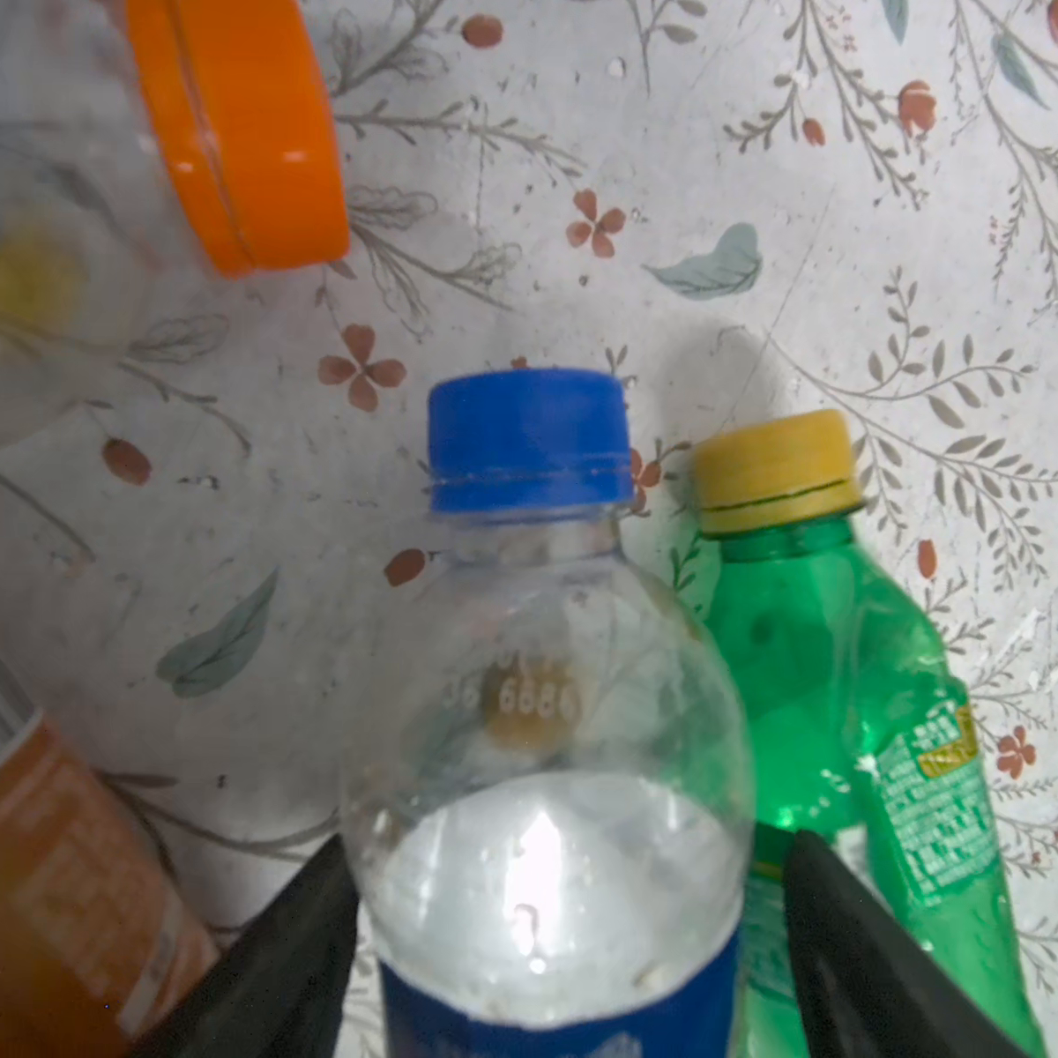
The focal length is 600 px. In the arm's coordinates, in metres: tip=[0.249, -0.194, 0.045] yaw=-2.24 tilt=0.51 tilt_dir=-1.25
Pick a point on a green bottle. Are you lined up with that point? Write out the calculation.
Green bottle: at (865, 747)
Going straight down, the gripper lands at: (517, 779)
Error right in the image ≈ 0.050 m
Error up in the image ≈ 0.015 m
Image right, in the arm's axes = (cos(yaw), sin(yaw)) = (cos(-2.24), sin(-2.24)) = (-0.620, -0.784)
Image up, in the arm's axes = (-sin(yaw), cos(yaw)) = (0.784, -0.620)
Move = error right * image right + error up * image up = 0.050 * (-0.620, -0.784) + 0.015 * (0.784, -0.620) = (-0.019, -0.049) m
New position = tip + move = (0.249, -0.194) + (-0.019, -0.049) = (0.230, -0.243) m
Distance to move = sqrt((-0.019)^2 + (-0.049)^2) = 0.053 m
Lined up (within 0.02 m)? 0.053 >= 0.02, so no
